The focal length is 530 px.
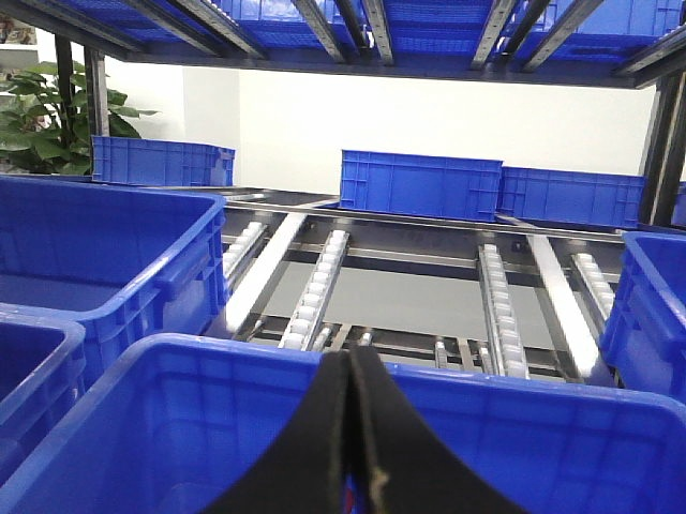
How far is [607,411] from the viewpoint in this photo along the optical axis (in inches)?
15.48

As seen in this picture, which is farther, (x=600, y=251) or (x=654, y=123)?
(x=654, y=123)

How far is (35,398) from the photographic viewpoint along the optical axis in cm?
38.6

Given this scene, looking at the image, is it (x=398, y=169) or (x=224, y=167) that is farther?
(x=224, y=167)

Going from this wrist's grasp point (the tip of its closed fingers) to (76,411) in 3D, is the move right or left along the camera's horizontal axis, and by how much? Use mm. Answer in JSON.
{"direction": "left", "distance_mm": 181}

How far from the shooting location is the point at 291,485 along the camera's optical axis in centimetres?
6.7

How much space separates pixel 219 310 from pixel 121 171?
49.48 inches

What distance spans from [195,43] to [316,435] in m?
1.953

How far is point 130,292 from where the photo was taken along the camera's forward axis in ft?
1.659

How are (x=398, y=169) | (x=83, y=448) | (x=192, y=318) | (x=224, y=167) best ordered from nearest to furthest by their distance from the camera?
(x=83, y=448) < (x=192, y=318) < (x=398, y=169) < (x=224, y=167)

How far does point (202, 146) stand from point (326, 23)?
0.595 m

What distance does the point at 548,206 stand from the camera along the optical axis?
1.718 meters

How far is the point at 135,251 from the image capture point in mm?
794

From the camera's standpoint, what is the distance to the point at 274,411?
1.456 ft

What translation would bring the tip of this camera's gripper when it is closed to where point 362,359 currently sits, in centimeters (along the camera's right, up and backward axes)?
(0.2, 0.9, 1.1)

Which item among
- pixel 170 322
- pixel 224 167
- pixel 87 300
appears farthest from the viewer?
pixel 224 167

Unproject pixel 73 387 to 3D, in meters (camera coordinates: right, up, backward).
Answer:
(-0.219, -0.117, -0.437)

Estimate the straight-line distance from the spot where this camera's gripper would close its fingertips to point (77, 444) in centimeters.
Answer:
30.5

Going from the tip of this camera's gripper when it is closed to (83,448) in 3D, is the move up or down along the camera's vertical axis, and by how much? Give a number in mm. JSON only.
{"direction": "down", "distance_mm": 103}

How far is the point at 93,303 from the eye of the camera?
30.51 inches

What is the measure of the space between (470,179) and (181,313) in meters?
0.981

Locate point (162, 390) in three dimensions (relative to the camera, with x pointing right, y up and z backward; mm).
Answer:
(-149, -123, -447)

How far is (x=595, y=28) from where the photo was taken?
1.570 metres

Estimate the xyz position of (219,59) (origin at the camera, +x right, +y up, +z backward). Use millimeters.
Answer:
(-465, 713, -2041)

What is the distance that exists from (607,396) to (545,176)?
144.2 centimetres

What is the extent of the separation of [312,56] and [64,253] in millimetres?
1421

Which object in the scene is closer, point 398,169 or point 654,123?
point 398,169
